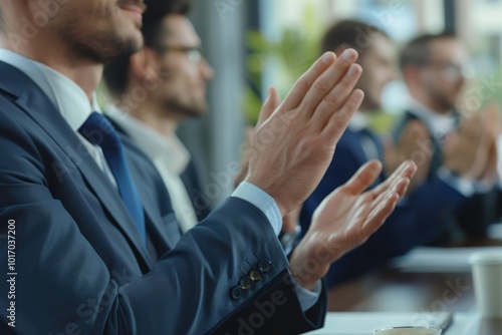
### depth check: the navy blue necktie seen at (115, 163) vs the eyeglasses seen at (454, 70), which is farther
The eyeglasses is the more distant one.

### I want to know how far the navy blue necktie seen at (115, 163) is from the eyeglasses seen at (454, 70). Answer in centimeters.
About 231.4 cm, straight-line.

